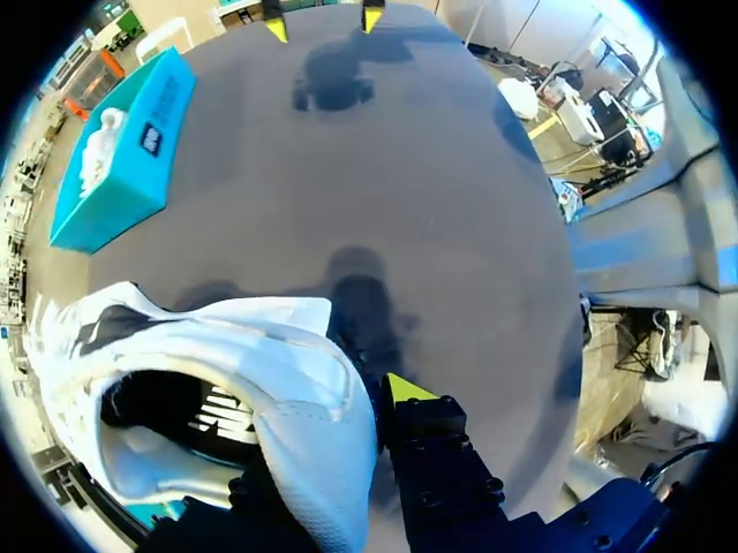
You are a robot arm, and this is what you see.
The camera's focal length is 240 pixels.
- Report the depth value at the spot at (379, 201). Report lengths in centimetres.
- About 29.5 centimetres.
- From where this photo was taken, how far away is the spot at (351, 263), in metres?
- About 0.287 metres.
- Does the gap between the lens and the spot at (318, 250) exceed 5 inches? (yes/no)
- Yes.
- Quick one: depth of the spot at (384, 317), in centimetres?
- About 28.4 centimetres.
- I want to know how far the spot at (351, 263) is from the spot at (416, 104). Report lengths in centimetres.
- About 28.5 centimetres.
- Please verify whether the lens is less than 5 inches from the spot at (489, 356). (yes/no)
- No.
